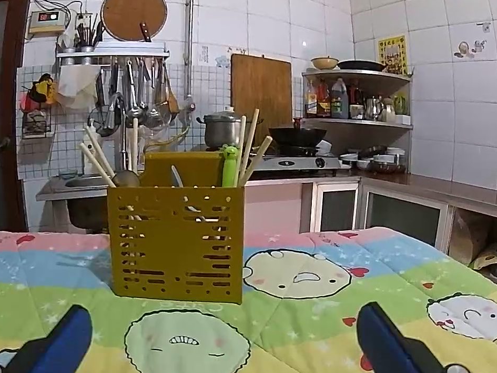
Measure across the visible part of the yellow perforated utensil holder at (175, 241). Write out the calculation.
True span ≈ 14.9 cm
Edge pixels: (110, 243), (243, 245)
Span in pixels = √((243 - 110)² + (245 - 243)²) = 133 px
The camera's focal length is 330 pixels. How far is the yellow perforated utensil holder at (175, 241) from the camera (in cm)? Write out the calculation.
Distance from the camera = focal length · true span / span in pixels = 330 · 14.9 / 133 = 37.0 cm
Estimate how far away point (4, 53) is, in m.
1.27
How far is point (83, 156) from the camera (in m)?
1.56
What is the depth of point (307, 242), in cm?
51.8
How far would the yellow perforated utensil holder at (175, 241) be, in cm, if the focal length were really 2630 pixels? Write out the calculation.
Distance from the camera = focal length · true span / span in pixels = 2630 · 14.9 / 133 = 294.6 cm
